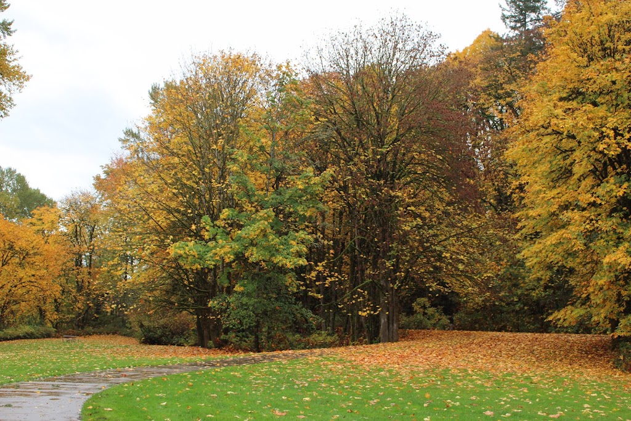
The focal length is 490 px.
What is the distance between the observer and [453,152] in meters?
20.8

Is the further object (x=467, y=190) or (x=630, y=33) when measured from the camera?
(x=467, y=190)

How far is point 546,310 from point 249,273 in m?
15.8

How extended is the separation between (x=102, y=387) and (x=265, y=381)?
141 inches

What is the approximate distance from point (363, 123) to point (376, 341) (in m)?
9.72

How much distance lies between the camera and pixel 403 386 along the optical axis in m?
11.6

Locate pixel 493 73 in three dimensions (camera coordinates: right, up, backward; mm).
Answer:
(11968, 9209, -33281)

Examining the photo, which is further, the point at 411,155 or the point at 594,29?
the point at 411,155

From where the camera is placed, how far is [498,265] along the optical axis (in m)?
23.1

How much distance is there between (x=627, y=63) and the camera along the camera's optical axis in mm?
14516

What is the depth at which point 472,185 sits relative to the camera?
2122cm

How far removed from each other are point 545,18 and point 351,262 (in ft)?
42.7

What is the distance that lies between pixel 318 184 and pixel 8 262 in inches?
1016

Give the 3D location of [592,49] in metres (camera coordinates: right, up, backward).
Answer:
(9.13, 5.30, -16.30)

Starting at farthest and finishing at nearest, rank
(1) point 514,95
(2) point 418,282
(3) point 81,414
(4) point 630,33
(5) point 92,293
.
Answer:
(5) point 92,293
(1) point 514,95
(2) point 418,282
(4) point 630,33
(3) point 81,414

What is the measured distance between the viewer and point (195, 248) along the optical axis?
61.9ft

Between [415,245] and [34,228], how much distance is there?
103ft

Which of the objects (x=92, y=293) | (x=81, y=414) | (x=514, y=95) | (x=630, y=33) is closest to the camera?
(x=81, y=414)

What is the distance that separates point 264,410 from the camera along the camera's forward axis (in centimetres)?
879

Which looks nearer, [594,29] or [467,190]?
[594,29]

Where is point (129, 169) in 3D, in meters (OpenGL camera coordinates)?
(-9.67, 2.15, -25.72)

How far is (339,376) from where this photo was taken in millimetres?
12844

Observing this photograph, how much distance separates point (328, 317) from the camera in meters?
23.9
